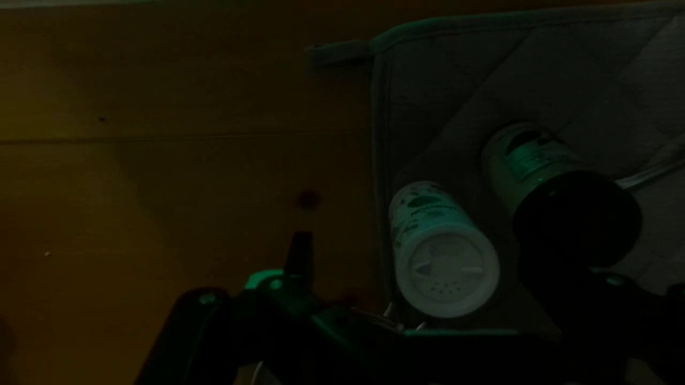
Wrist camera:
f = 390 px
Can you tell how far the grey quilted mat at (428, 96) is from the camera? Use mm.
230mm
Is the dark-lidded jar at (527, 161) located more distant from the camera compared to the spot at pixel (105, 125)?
No
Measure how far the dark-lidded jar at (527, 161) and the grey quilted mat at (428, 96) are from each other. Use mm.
72mm
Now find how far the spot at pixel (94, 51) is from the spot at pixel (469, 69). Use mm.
223mm
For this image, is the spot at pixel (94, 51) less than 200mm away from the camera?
No
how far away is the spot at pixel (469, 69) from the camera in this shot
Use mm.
225mm
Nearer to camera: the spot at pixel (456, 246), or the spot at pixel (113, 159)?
The spot at pixel (456, 246)
